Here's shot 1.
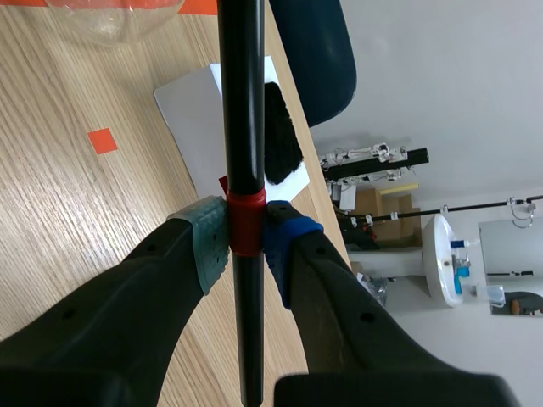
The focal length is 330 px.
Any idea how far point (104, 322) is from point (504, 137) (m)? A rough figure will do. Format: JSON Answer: {"answer_m": 2.2}
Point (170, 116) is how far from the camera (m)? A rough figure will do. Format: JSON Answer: {"answer_m": 0.3}
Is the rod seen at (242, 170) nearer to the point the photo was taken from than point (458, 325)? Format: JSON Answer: {"answer": true}
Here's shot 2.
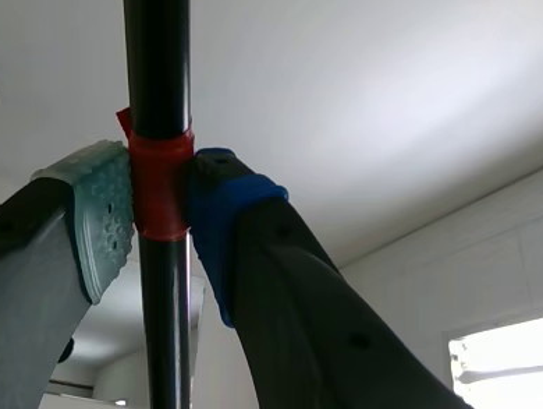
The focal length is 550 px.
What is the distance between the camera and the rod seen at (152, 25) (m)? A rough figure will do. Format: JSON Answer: {"answer_m": 0.1}
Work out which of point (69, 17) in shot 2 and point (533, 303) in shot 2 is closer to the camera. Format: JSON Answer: {"answer": "point (69, 17) in shot 2"}
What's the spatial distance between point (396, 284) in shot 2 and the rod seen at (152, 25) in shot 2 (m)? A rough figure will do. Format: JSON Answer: {"answer_m": 2.7}
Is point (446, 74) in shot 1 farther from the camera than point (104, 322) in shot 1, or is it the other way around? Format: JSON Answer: {"answer": "point (446, 74) in shot 1"}
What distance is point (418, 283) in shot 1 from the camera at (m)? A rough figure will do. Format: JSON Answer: {"answer_m": 2.4}
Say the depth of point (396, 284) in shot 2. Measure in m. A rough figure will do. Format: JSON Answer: {"answer_m": 2.7}
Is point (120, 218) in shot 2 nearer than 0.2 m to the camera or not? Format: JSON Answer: {"answer": true}
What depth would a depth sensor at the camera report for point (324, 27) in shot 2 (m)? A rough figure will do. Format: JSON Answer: {"answer_m": 1.5}
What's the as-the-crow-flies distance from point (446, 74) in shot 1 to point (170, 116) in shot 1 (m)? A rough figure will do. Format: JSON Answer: {"answer_m": 1.6}
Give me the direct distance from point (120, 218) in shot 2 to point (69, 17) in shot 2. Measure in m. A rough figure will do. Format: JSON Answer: {"answer_m": 1.6}
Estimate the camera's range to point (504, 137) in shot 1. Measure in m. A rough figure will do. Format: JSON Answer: {"answer_m": 1.8}
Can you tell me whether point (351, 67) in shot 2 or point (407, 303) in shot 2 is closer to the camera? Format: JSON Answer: {"answer": "point (351, 67) in shot 2"}
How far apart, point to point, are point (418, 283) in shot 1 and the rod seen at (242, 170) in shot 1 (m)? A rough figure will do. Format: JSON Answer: {"answer_m": 2.6}
